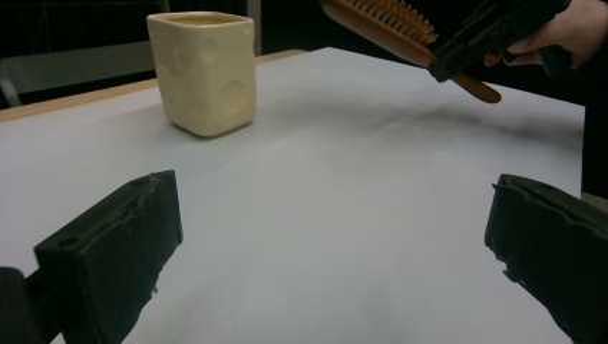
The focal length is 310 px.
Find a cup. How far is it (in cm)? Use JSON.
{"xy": [201, 40], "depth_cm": 26.9}
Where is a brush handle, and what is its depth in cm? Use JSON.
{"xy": [347, 16], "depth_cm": 32.1}
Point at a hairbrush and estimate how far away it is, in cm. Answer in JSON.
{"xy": [385, 20], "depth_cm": 32.6}
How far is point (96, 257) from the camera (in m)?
0.058
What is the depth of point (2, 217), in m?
0.216
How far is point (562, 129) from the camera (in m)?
0.414
